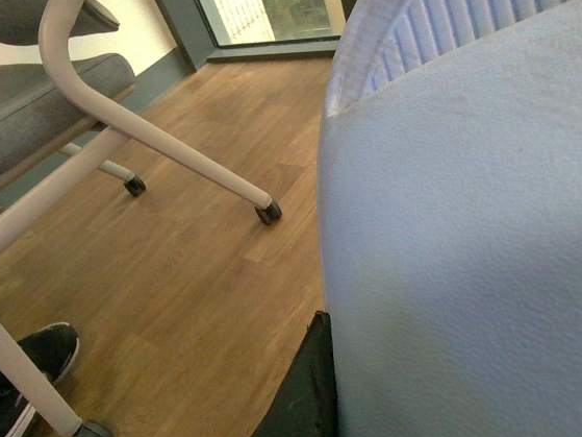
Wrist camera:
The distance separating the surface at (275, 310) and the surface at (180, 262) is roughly 29.6 centimeters.
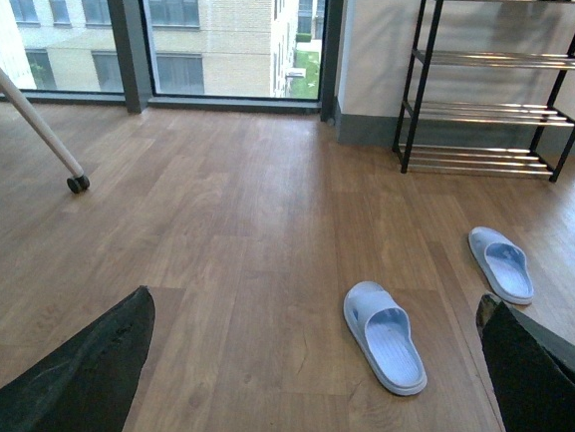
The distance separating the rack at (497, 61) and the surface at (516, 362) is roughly 137.0 centimeters.
